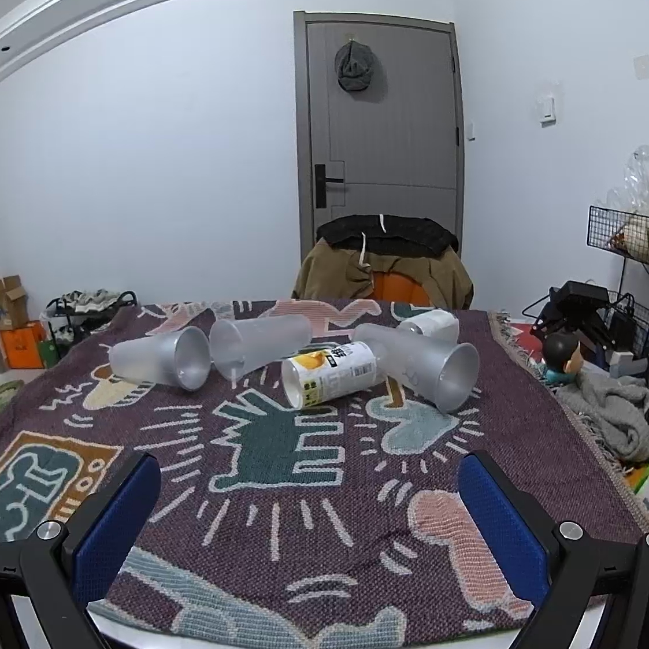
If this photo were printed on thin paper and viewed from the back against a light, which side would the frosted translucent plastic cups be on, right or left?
Right
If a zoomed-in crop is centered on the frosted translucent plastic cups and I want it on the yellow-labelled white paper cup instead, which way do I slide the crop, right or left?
Right
